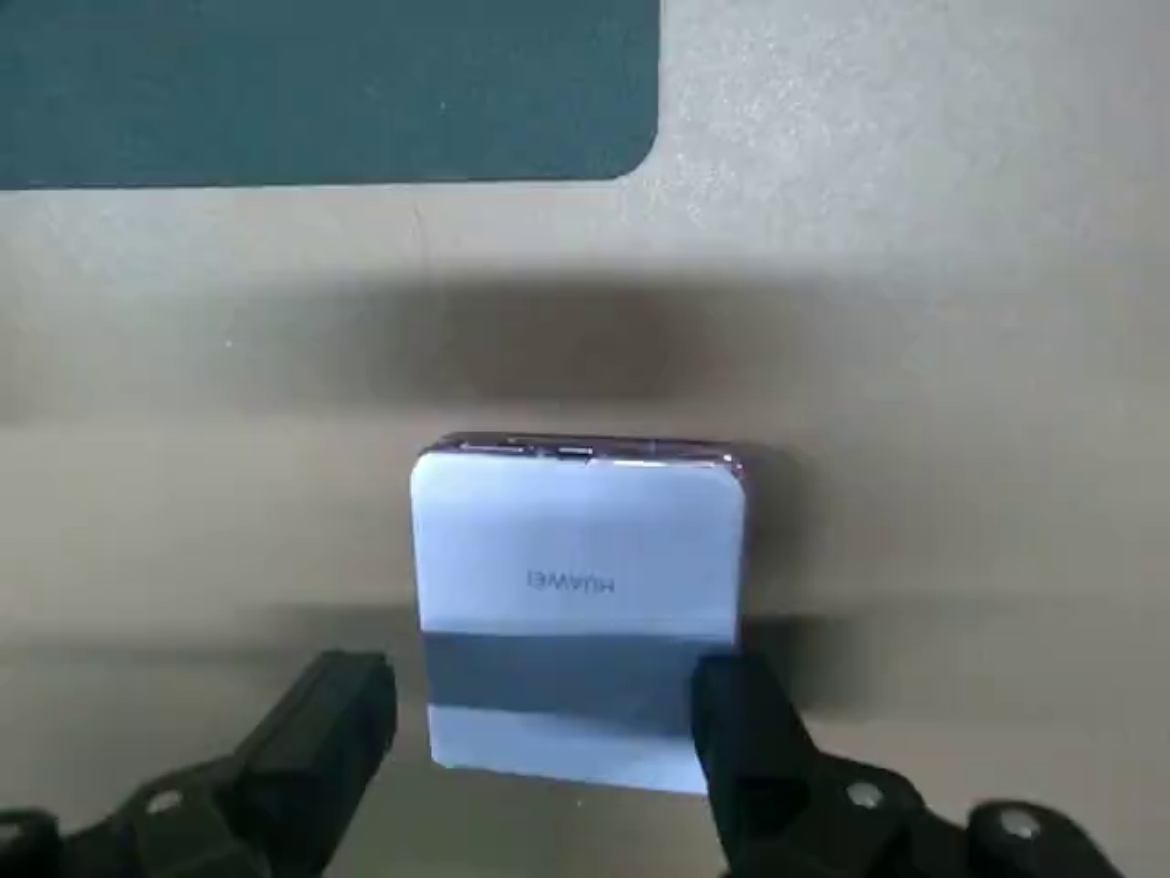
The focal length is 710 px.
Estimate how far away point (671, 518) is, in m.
0.141
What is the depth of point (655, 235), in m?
0.149
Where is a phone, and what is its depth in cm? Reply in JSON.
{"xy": [578, 558], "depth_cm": 14.6}
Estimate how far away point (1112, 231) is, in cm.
13.9
